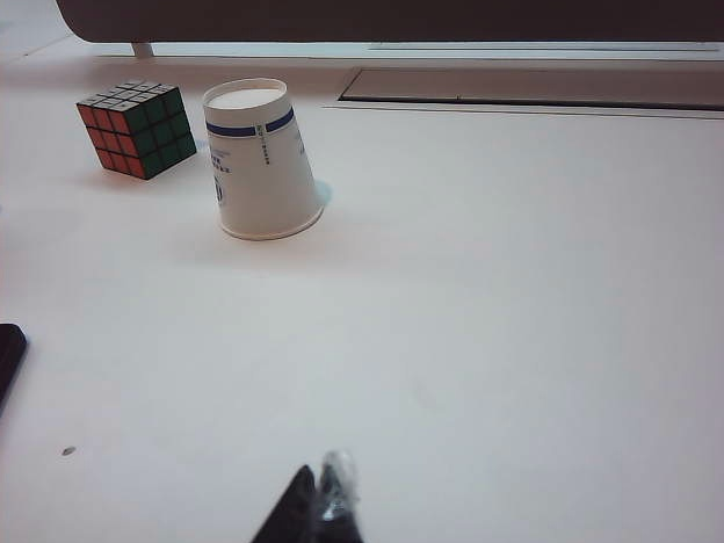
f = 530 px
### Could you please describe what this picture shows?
A white tabletop holds an upside-down paper cup and a puzzle cube near the back, with a dark object partly visible at the left edge and a dark gripper tip at the bottom.

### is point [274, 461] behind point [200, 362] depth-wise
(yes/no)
no

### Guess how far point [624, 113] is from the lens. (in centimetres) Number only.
46.6

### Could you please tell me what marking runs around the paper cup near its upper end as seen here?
A dark blue band

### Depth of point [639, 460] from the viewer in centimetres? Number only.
21.2

